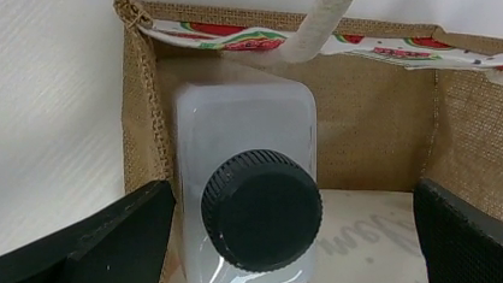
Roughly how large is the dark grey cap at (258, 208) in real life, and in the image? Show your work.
Actual span ≈ 3.7 cm
Edge pixels: (218, 168), (303, 253)
Apparent span = √((303 - 218)² + (253 - 168)²) = 120 px
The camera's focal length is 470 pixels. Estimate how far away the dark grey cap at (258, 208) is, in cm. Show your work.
Distance = focal length × actual span / apparent span = 470 × 3.7 / 120 = 14.5 cm
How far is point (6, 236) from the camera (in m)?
0.287
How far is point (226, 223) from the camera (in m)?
0.134
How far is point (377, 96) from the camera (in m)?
0.331
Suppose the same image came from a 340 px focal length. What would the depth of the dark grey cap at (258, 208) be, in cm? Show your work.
Distance = focal length × actual span / apparent span = 340 × 3.7 / 120 = 10.5 cm
